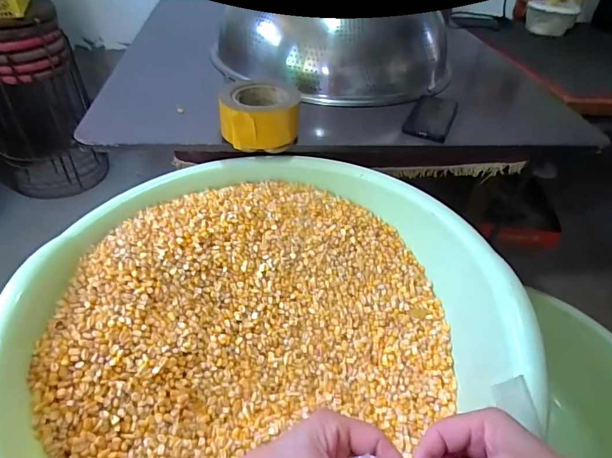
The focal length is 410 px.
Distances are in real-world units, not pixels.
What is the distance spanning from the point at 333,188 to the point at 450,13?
3.741ft

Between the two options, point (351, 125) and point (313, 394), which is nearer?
point (313, 394)

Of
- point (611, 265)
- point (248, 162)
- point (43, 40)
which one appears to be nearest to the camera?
point (248, 162)

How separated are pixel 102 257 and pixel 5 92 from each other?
1.03m

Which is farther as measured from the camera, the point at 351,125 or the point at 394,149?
the point at 351,125

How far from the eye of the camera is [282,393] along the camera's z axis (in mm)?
528

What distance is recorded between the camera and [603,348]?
0.93 meters

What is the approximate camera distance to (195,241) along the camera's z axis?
0.57m

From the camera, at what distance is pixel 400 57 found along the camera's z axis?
0.87 meters

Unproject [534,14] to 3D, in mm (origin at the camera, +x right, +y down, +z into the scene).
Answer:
(742, -699, 1315)

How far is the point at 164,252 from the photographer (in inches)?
21.60

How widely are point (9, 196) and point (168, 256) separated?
1.25m

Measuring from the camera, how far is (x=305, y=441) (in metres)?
0.29

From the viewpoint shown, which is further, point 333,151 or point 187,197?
point 333,151

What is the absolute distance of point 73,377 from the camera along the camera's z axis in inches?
17.40

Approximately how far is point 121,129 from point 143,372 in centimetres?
39.0

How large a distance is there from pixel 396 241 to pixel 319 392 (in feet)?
0.81

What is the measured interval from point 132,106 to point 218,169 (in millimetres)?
218

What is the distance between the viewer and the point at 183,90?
781 millimetres

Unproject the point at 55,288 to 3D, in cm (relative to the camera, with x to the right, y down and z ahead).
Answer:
(-30.4, 7.3, 49.1)

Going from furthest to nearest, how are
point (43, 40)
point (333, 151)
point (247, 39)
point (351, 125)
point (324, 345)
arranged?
point (43, 40) → point (351, 125) → point (247, 39) → point (333, 151) → point (324, 345)

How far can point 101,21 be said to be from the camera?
142.5 centimetres

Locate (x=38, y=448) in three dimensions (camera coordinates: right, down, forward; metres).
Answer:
(-0.260, 0.214, 0.398)
